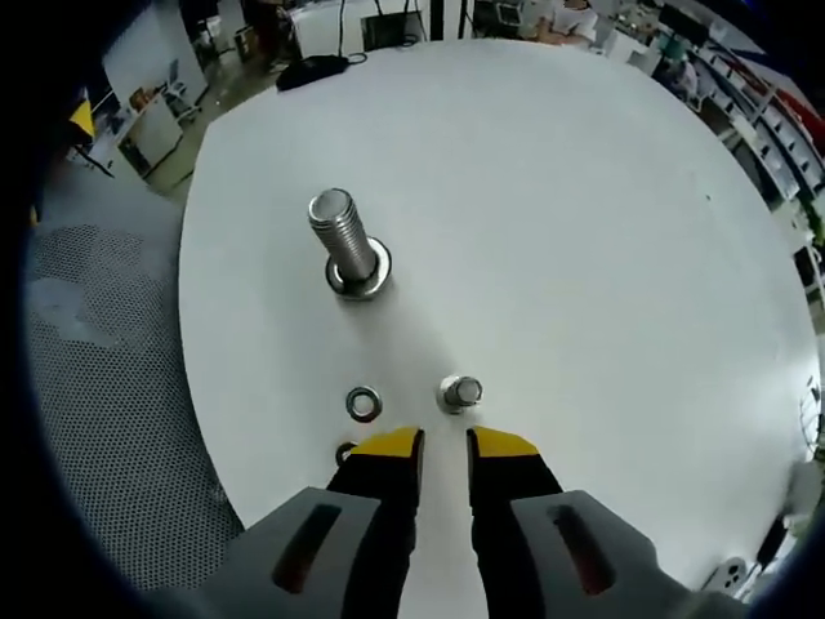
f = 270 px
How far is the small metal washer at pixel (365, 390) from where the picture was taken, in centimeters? 14.0 centimeters.
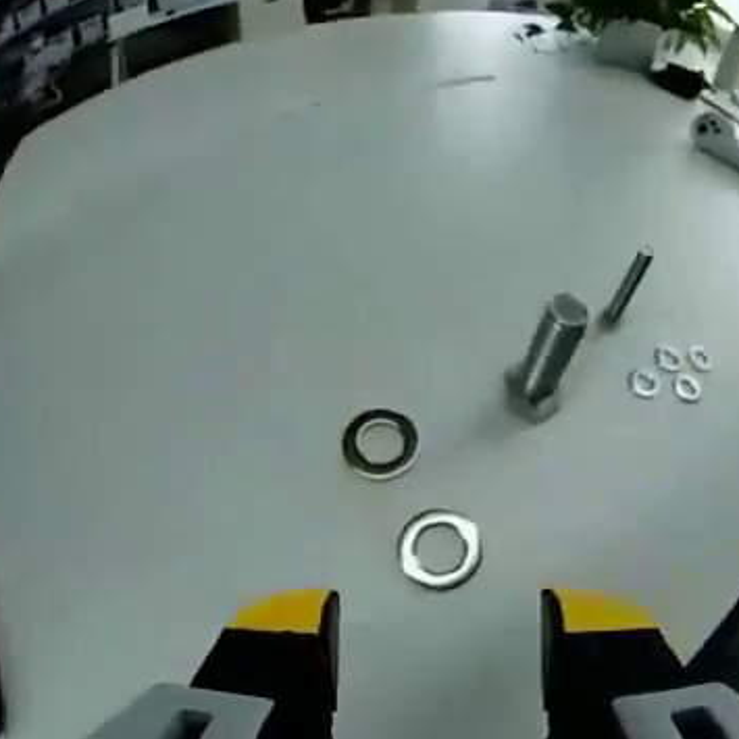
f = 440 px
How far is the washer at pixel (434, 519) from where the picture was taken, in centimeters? 19.1 centimeters.
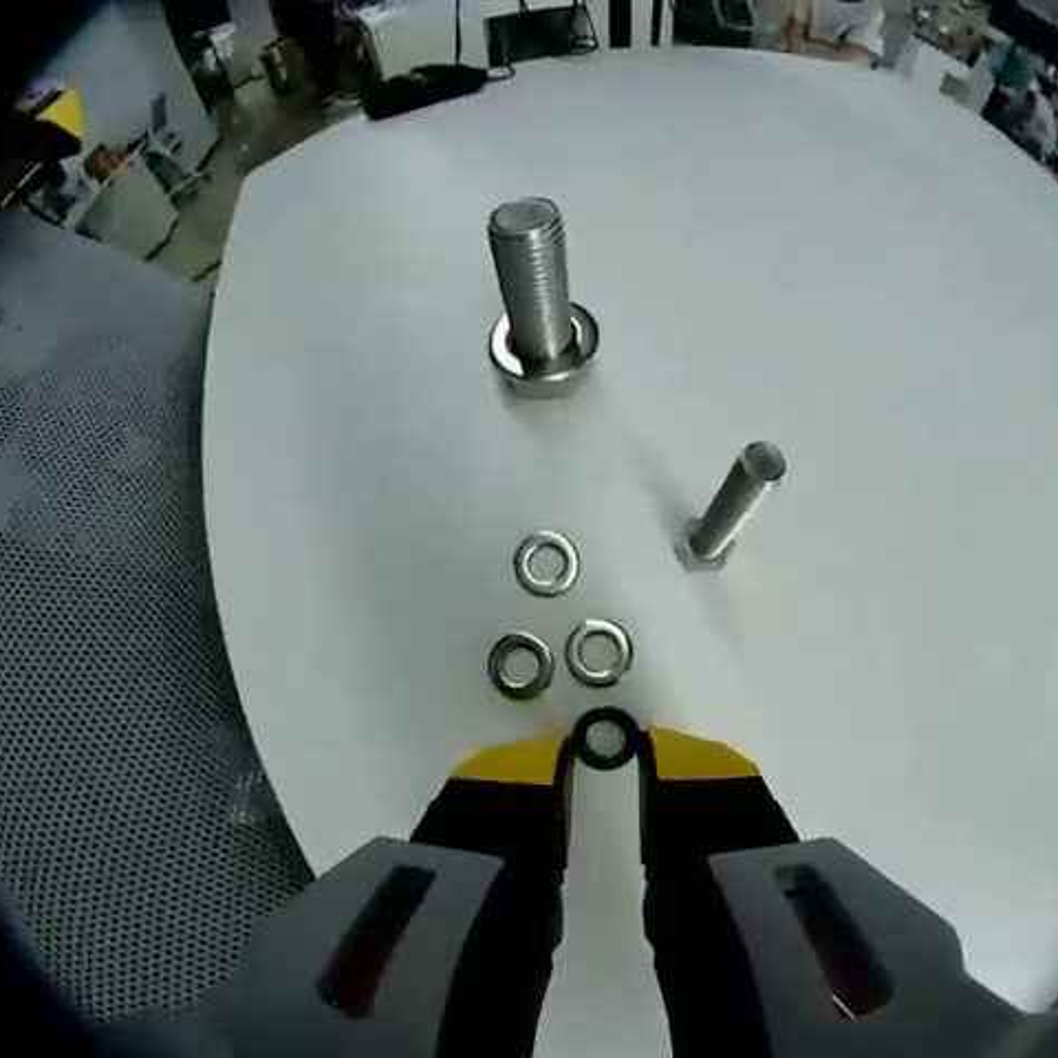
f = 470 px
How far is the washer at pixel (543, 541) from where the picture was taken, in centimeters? 14.5 centimeters.
